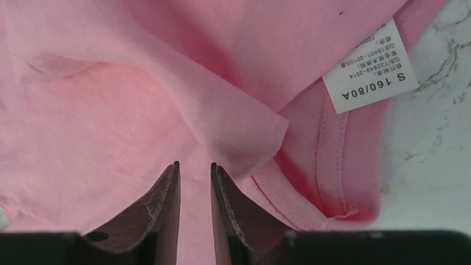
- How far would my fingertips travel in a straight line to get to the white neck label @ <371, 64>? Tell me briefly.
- Looks like 8.6 centimetres.
